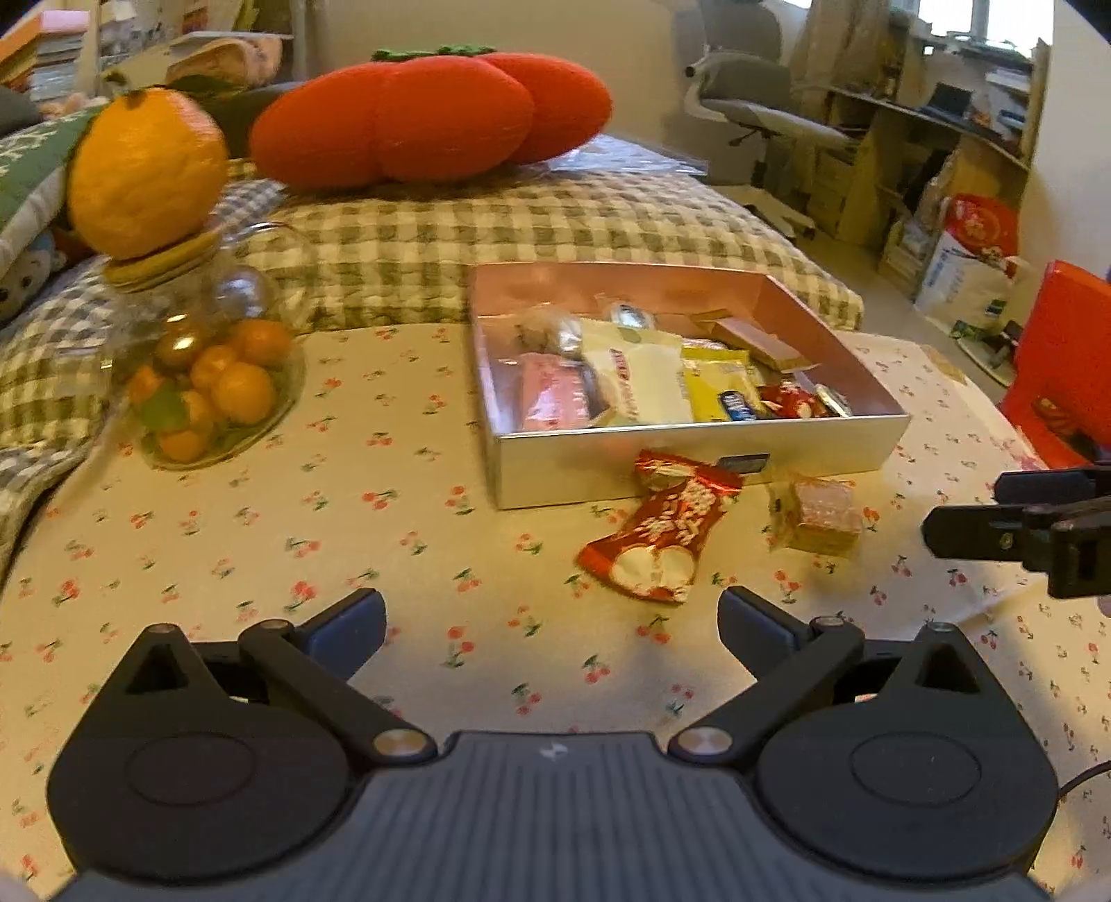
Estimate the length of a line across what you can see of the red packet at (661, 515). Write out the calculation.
Physical size ≈ 6.7 cm
Edge pixels: (624, 591), (690, 460)
Size in pixels = √((690 − 624)² + (591 − 460)²) = 147 px
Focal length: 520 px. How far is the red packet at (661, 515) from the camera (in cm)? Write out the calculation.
Distance = focal length × physical size / size in pixels = 520 × 6.7 / 147 = 23.7 cm
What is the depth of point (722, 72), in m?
1.372
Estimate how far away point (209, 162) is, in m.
0.186
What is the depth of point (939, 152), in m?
1.142
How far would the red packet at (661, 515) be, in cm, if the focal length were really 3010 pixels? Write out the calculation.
Distance = focal length × physical size / size in pixels = 3010 × 6.7 / 147 = 137.2 cm
